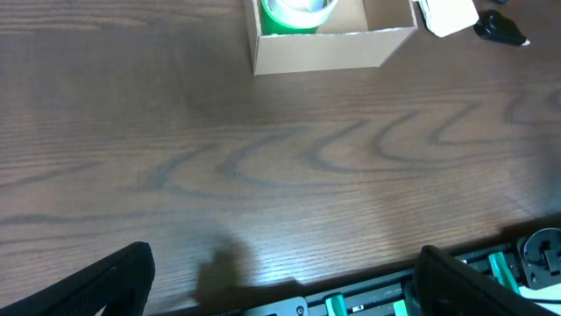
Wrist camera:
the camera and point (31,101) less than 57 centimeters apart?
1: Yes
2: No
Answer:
1: Yes
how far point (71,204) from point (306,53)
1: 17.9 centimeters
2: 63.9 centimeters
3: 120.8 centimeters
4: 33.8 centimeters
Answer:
4: 33.8 centimeters
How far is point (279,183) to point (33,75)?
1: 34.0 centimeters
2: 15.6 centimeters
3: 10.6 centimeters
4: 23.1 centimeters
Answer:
1: 34.0 centimeters
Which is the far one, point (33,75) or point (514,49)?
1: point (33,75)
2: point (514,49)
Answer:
2: point (514,49)
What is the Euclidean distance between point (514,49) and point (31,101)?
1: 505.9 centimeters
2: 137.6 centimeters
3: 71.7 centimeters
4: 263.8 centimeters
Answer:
3: 71.7 centimeters
